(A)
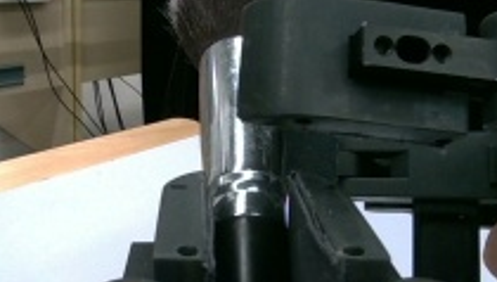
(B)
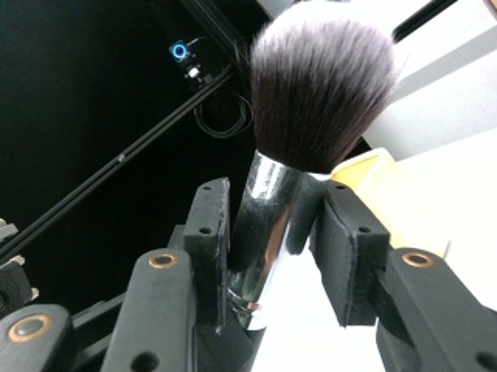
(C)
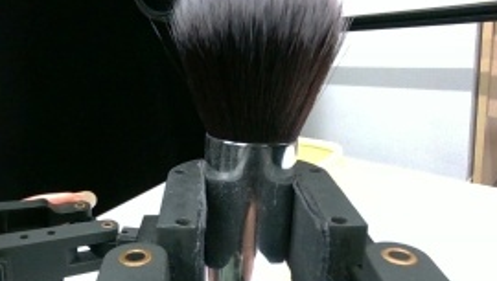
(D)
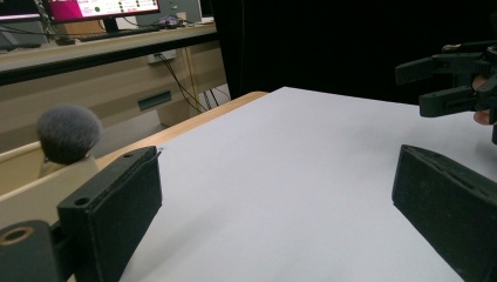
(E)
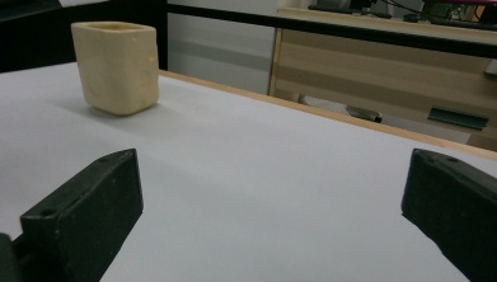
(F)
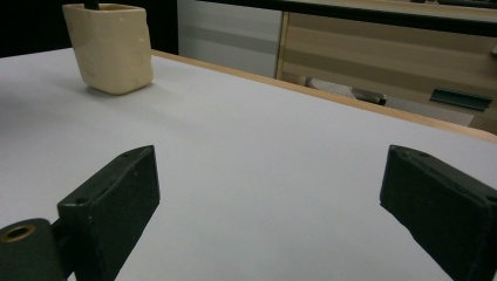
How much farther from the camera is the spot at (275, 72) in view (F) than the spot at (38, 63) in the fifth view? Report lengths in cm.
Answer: 43.5
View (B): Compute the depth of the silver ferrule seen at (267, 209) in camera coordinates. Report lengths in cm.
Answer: 8.3
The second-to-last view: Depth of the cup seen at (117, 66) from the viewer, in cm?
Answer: 33.3
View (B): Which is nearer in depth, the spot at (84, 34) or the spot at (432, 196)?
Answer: spot at (432, 196)
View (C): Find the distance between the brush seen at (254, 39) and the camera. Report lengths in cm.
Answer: 7.7
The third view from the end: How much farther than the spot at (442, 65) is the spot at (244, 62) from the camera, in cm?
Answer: 118.2
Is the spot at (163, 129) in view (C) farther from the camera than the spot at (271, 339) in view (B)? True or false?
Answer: true
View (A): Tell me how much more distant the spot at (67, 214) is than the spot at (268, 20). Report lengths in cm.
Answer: 32.6
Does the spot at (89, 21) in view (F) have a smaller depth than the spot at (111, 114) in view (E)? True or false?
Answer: true
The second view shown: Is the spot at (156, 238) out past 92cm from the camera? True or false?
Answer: true
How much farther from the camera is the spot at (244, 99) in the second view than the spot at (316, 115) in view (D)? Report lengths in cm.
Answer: 85.3
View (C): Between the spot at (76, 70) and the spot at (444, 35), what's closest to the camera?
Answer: spot at (76, 70)
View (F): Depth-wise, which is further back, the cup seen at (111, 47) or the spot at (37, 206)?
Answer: cup seen at (111, 47)
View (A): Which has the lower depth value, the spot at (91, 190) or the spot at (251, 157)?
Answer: spot at (251, 157)
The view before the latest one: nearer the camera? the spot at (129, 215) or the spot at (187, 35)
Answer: spot at (129, 215)
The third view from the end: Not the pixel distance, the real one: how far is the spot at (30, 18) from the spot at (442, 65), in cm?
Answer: 177.4
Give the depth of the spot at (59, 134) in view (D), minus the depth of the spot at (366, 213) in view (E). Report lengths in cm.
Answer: -8.7
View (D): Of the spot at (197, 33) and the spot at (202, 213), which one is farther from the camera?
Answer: spot at (197, 33)
